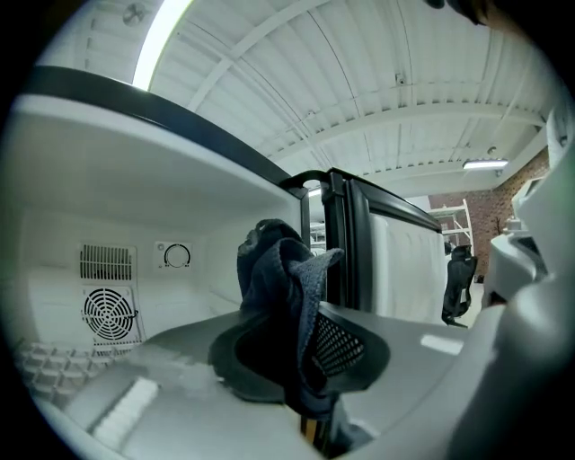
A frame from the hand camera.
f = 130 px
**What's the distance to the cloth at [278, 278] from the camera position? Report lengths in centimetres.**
9.0

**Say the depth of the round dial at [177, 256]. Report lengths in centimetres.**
19.2

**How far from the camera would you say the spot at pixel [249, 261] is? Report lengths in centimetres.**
10.0

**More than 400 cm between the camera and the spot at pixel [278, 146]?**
No.

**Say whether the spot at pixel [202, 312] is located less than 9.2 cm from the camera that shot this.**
No.

